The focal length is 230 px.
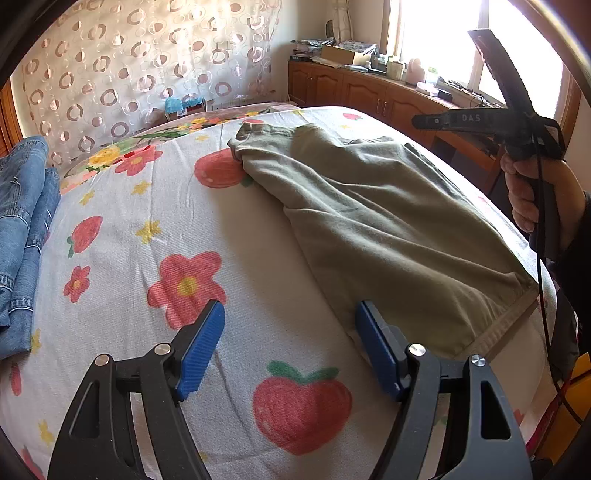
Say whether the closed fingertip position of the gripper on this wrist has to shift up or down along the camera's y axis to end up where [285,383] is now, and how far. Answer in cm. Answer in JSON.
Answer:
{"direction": "down", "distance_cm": 3.3}

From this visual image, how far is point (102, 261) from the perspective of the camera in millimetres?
138

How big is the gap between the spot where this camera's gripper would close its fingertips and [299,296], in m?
0.009

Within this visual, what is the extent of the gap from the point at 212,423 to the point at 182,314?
66 millimetres

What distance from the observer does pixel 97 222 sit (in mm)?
165

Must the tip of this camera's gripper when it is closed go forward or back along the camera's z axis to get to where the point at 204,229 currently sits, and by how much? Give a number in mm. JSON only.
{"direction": "forward", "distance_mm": 31}

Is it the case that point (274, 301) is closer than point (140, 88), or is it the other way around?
point (274, 301)

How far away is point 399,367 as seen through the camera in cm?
6.4

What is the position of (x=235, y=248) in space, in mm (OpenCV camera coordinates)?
(-37, -1, 152)

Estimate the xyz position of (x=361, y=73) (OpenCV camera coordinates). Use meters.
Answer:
(0.464, -1.144, 1.099)

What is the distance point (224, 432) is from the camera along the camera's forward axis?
0.271 feet

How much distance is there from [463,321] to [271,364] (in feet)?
0.373

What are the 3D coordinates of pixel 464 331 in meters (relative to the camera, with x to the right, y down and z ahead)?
(0.104, 0.049, 0.100)

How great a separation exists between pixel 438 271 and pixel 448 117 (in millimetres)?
127

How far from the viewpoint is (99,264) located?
13.6 centimetres

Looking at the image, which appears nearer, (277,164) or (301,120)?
(277,164)

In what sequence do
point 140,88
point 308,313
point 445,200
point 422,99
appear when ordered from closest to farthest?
point 308,313 → point 445,200 → point 422,99 → point 140,88

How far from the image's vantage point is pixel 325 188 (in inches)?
6.49

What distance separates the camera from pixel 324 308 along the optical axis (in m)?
0.128

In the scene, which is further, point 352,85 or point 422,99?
point 352,85

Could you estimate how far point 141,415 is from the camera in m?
0.078

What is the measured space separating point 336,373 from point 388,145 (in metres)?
0.214

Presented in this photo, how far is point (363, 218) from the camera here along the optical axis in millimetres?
149

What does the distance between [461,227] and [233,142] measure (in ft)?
0.744

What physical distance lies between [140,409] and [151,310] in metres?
0.063

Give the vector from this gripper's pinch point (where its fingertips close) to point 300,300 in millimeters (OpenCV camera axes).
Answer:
(6, -5, 0)

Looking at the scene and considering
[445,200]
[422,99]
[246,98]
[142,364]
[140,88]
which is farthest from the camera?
[246,98]
